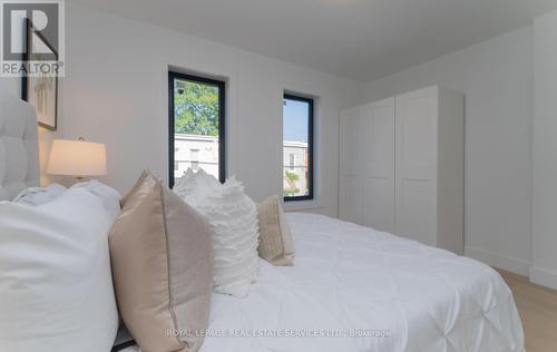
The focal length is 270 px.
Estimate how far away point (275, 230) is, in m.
1.301
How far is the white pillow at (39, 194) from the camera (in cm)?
84.2
